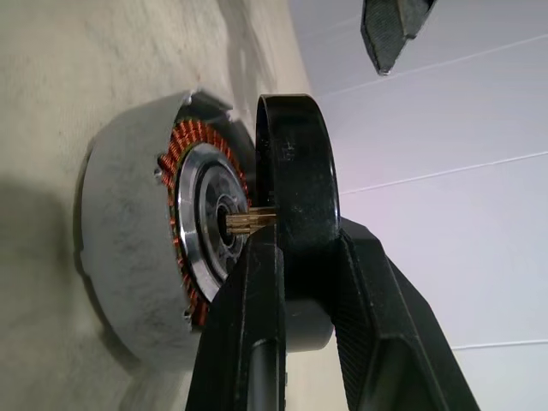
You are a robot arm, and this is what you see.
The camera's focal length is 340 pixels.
Pixel column 175, row 194 has a depth from the camera of 4 inches.
From the lens, pixel column 314, row 342 is about 4 inches away.
Between pixel column 228, row 156 and pixel column 45, row 319, the object deeper in the scene is pixel column 228, row 156.
Checking pixel column 53, row 364 against pixel column 154, row 94, the farther from the camera turns out to be pixel column 154, row 94.
